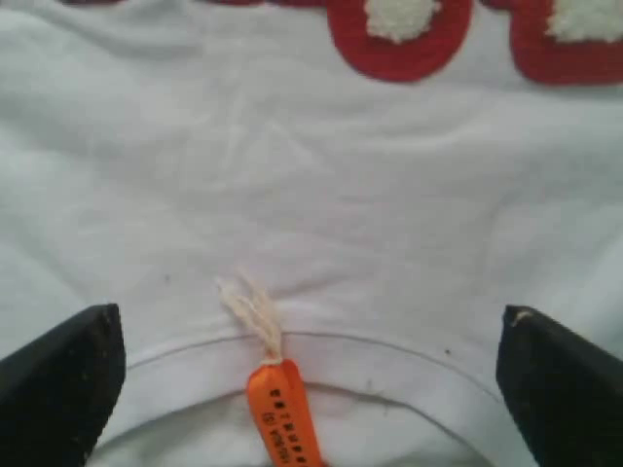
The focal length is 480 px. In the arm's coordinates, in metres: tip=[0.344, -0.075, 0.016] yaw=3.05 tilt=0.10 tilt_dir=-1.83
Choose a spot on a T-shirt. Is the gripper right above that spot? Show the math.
T-shirt: pixel (189, 141)
Spot straight below the gripper: (313, 285)
Gap right in the image ≈ -0.036 m
Gap up in the image ≈ 0.046 m
Image right, in the arm's axes = (cos(yaw), sin(yaw)) = (cos(3.05), sin(3.05)) = (-0.996, 0.091)
Image up, in the arm's axes = (-sin(yaw), cos(yaw)) = (-0.091, -0.996)
Move = gap right * image right + gap up * image up = -0.036 * (-0.996, 0.091) + 0.046 * (-0.091, -0.996) = (0.032, -0.049) m
New position = tip + move = (0.344, -0.075) + (0.032, -0.049) = (0.376, -0.124) m
Length of the move = sqrt(0.032^2 + (-0.049)^2) = 0.059 m
Lined up (within 0.02 m)? 0.059 >= 0.02, so no
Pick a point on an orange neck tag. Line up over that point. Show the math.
Orange neck tag: pixel (275, 388)
Spot straight below the gripper: (313, 285)
Gap right in the image ≈ -0.011 m
Gap up in the image ≈ -0.024 m
Image right, in the arm's axes = (cos(yaw), sin(yaw)) = (cos(3.05), sin(3.05)) = (-0.996, 0.091)
Image up, in the arm's axes = (-sin(yaw), cos(yaw)) = (-0.091, -0.996)
Move = gap right * image right + gap up * image up = -0.011 * (-0.996, 0.091) + (-0.024) * (-0.091, -0.996) = (0.013, 0.023) m
New position = tip + move = (0.344, -0.075) + (0.013, 0.023) = (0.357, -0.052) m
Length of the move = sqrt(0.013^2 + 0.023^2) = 0.026 m
Already lined up (within 0.02 m)? 0.026 >= 0.02, so no
